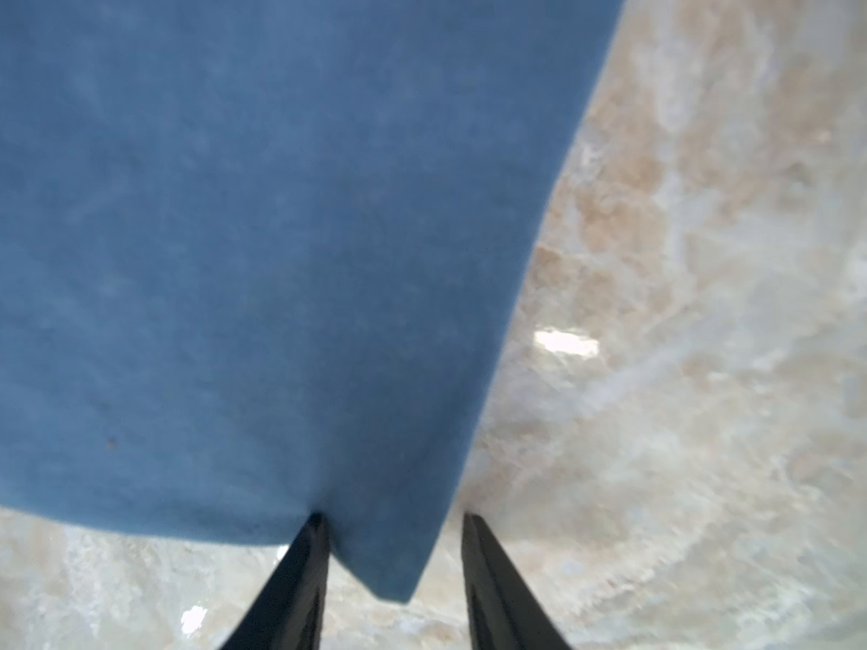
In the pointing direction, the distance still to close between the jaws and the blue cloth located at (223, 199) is 1 centimeter.
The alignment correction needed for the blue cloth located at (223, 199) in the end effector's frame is 4 centimeters left and 8 centimeters up.
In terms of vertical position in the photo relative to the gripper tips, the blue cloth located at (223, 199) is further up.
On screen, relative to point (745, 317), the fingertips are lower.
